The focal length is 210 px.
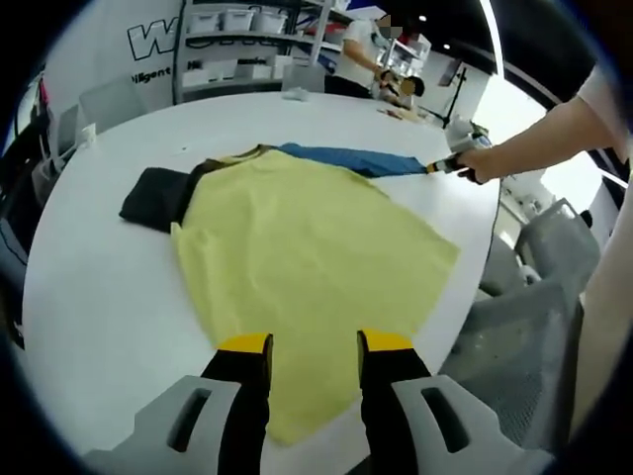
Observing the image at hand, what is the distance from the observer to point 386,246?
0.281 metres

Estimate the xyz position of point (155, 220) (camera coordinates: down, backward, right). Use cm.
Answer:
(-2.3, -21.9, -22.1)

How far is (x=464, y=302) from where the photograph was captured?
0.242 meters

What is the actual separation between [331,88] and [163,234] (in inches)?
63.35

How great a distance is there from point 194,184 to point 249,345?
27.5 centimetres

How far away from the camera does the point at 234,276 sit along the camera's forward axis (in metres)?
0.202

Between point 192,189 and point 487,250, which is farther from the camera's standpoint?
point 487,250

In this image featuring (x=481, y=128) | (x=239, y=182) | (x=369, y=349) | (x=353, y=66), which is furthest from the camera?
(x=481, y=128)

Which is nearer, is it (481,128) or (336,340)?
(336,340)

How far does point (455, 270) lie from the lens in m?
0.280

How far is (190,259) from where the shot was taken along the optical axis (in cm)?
19.5

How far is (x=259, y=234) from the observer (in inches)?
9.71

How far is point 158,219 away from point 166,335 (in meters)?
0.156

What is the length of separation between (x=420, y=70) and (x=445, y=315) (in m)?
5.339

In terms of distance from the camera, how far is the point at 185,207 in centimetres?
24.7

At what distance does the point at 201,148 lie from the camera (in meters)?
0.378

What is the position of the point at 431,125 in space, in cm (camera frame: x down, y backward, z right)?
(-89.7, -133.8, 89.1)

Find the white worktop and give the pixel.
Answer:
(99, 287)
